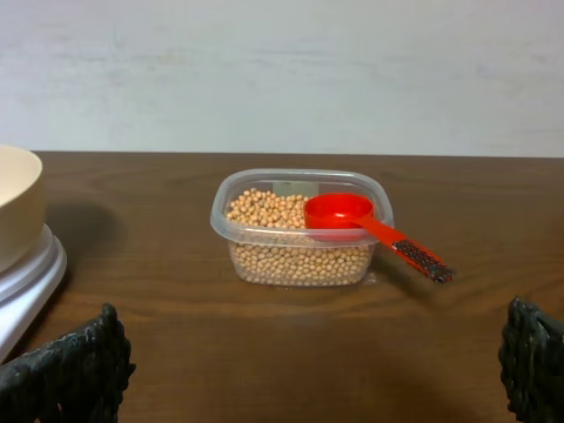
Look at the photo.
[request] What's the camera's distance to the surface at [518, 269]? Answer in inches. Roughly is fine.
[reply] It's 15 inches away.
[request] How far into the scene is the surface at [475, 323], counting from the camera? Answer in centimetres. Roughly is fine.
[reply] Around 31 centimetres.
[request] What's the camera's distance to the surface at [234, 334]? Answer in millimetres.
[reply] Approximately 307 millimetres.
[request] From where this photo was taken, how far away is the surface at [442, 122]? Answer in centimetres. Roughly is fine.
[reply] The camera is 59 centimetres from the surface at [442, 122].
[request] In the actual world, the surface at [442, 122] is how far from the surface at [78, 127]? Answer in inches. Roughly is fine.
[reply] That's roughly 22 inches.
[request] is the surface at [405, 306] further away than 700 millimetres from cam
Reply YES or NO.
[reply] NO
